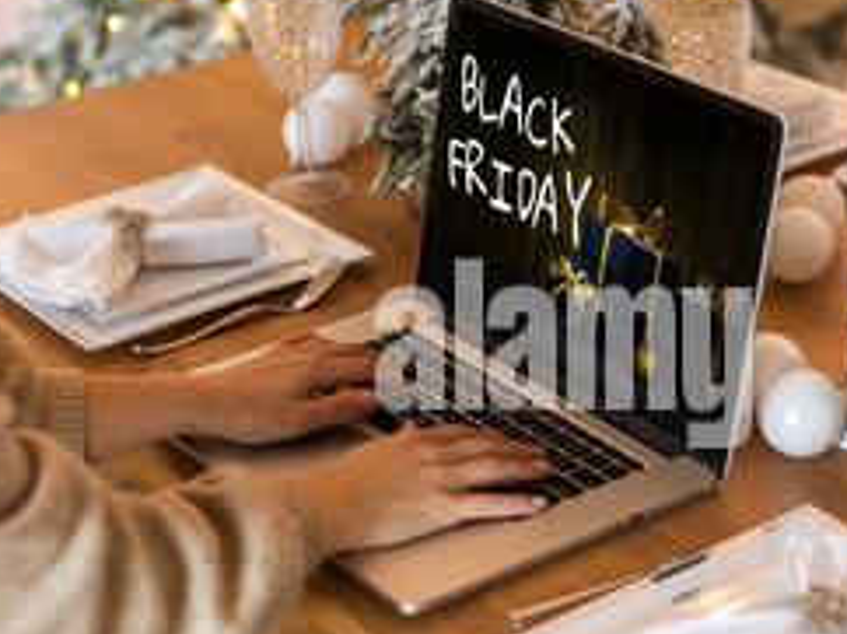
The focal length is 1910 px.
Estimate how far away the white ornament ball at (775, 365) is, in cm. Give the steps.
Edges: (763, 331), (762, 395)
Real span ≈ 5.1 cm
Span in pixels = sqrt((763 - 762)^2 + (395 - 331)^2) = 64 px
Depth = focal length * real span / span in pixels = 1910 * 5.1 / 64 = 152.2 cm
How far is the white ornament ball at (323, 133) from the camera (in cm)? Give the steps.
Edges: (282, 133), (355, 133)
Real span ≈ 7.5 cm
Span in pixels = 355 - 282 = 73 px
Depth = focal length * real span / span in pixels = 1910 * 7.5 / 73 = 196.2 cm
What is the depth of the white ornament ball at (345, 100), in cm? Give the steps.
Edges: (323, 81), (370, 133)
Real span ≈ 7.3 cm
Span in pixels = sqrt((370 - 323)^2 + (133 - 81)^2) = 70 px
Depth = focal length * real span / span in pixels = 1910 * 7.3 / 70 = 199.2 cm
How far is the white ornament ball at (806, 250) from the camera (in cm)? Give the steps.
Edges: (800, 205), (800, 285)
Real span ≈ 7.1 cm
Span in pixels = 285 - 205 = 80 px
Depth = focal length * real span / span in pixels = 1910 * 7.1 / 80 = 169.5 cm
